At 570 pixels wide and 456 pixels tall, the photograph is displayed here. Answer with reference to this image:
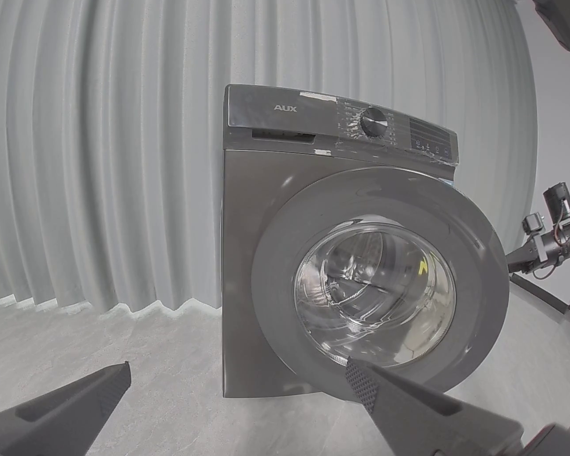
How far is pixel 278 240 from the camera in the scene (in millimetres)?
454

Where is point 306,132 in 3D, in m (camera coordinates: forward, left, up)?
(0.430, -0.045, 0.179)

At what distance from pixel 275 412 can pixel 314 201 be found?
63.6 centimetres

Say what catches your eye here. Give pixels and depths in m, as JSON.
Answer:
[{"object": "floor", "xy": [162, 407], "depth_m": 0.509}]

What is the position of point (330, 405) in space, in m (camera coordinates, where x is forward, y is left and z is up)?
(0.636, -0.177, -0.569)

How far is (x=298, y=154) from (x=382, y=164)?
0.19 metres

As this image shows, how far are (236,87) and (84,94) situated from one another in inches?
31.61

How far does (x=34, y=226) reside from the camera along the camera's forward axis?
26.80 inches

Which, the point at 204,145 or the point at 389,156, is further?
the point at 204,145

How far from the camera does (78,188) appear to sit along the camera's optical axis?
2.303 feet

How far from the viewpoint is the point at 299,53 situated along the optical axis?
877 mm

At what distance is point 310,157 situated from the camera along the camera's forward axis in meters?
0.45

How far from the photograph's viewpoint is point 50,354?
52.0 cm

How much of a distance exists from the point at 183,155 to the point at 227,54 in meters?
0.47

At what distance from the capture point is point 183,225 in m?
0.96

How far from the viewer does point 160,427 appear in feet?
1.46

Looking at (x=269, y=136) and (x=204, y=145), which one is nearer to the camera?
(x=269, y=136)
